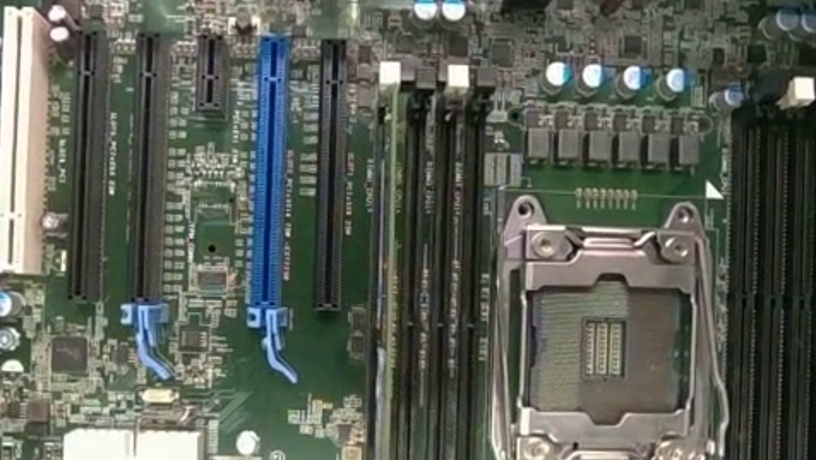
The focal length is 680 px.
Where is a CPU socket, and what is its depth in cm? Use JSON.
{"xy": [606, 380], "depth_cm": 23.1}
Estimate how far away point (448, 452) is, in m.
0.230
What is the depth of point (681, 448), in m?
0.229
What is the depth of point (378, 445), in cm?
22.9
